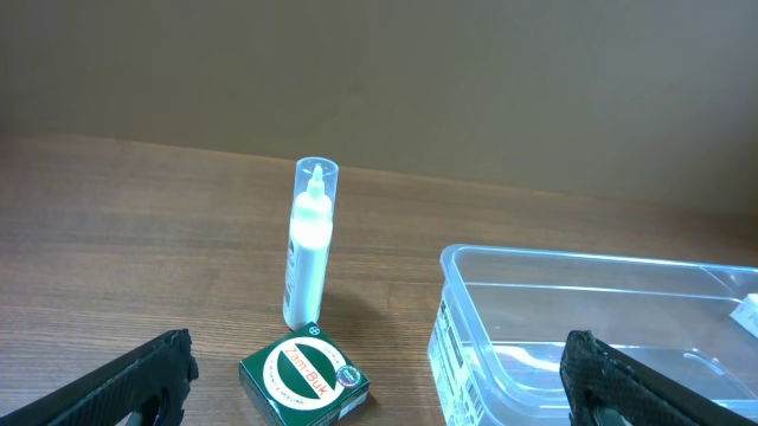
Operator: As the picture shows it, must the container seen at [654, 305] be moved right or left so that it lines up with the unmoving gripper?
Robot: left
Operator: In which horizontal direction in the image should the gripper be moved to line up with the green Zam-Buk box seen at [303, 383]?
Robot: left
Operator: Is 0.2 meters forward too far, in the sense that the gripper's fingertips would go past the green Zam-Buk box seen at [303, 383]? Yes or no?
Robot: yes
